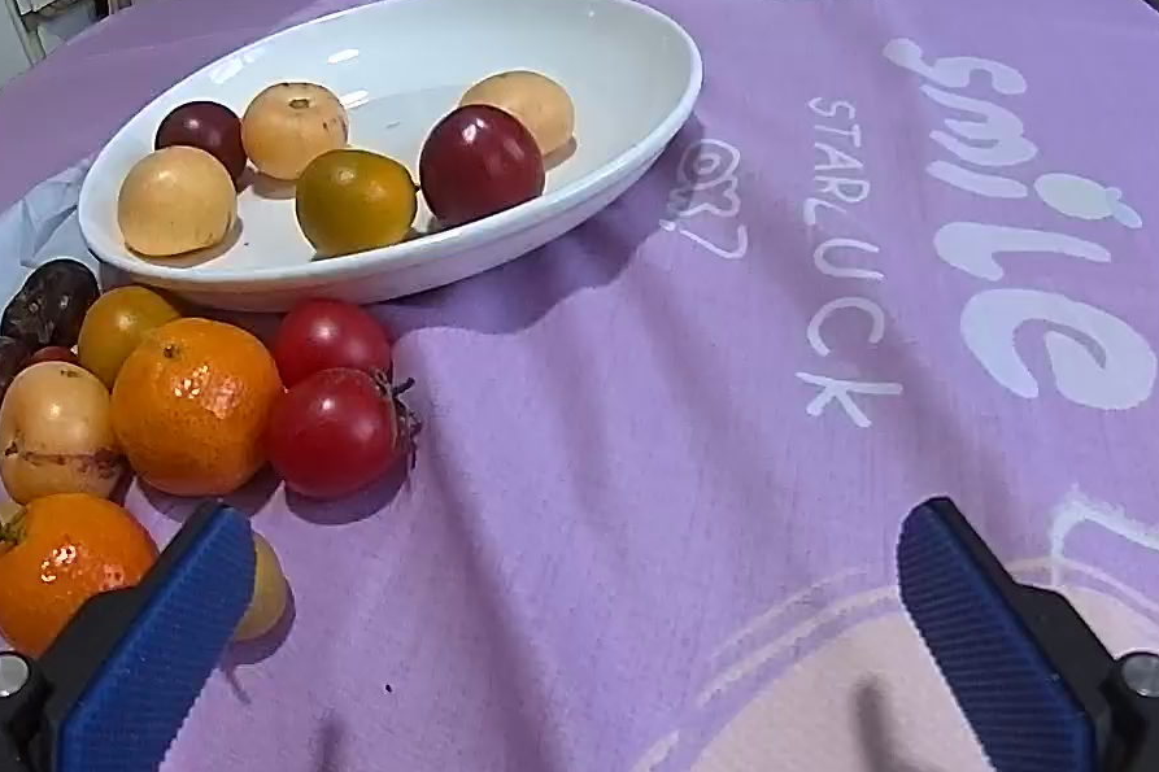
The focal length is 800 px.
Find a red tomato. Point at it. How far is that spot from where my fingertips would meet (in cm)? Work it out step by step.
Where the fingertips would meet: at (579, 507), depth ≈ 12.9 cm
Red tomato: at (316, 337), depth ≈ 20.5 cm
Forward = object depth - fingertip depth = 20.5 - 12.9 = 7.6 cm
Right of the fingertips ≈ -7.0 cm
Down from the fingertips ≈ -2.3 cm
Distance = sqrt(forward^2 + right^2 + down^2) = sqrt(7.6^2 + (-7.0)^2 + (-2.3)^2) = 10.6 cm
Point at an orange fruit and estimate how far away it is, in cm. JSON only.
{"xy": [194, 396], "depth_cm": 17.9}
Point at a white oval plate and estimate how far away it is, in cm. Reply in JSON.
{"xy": [402, 56], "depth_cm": 39.6}
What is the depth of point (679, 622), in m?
0.156
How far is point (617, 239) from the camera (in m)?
0.265
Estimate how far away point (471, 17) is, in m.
0.399
